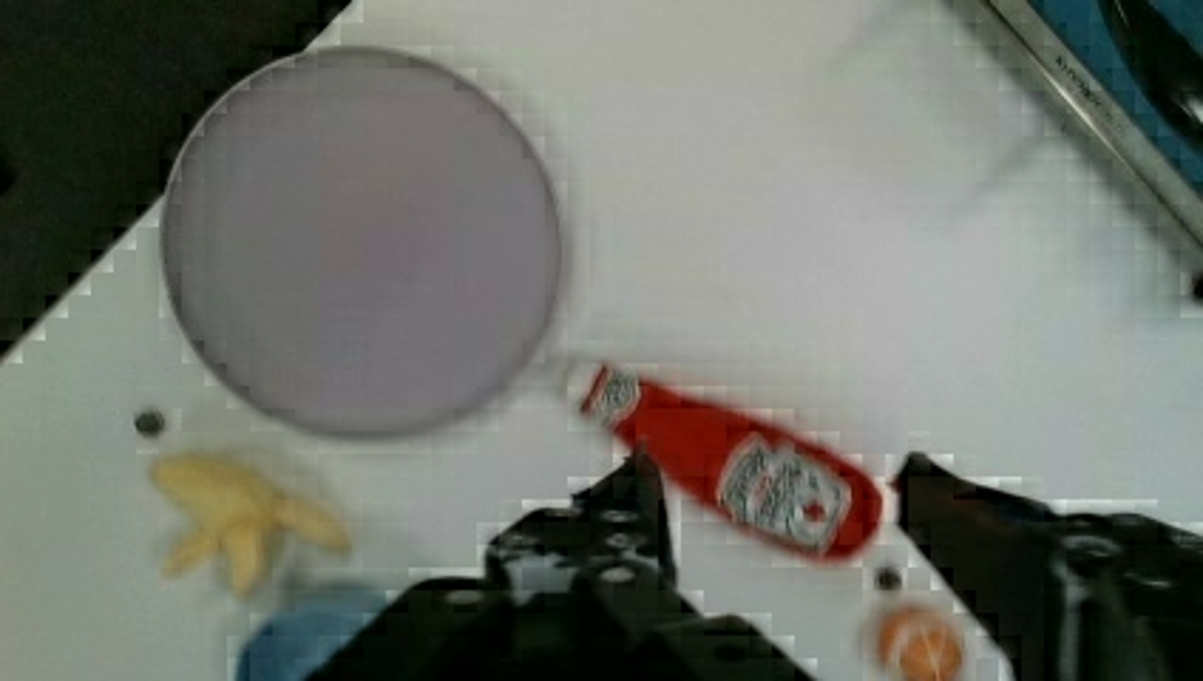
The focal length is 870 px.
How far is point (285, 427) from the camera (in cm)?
52.9
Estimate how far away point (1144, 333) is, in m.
0.552
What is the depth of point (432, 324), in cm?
52.2
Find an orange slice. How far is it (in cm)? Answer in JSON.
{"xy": [917, 642], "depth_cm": 53.7}
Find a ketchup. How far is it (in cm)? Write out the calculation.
Pixel: (730, 461)
Edges: (592, 392), (871, 532)
Span in pixels = sqrt((871 - 592)^2 + (532 - 392)^2) = 312 px
True span ≈ 18.2 cm
Distance from the camera = focal length * true span / span in pixels = 870 * 18.2 / 312 = 50.8 cm
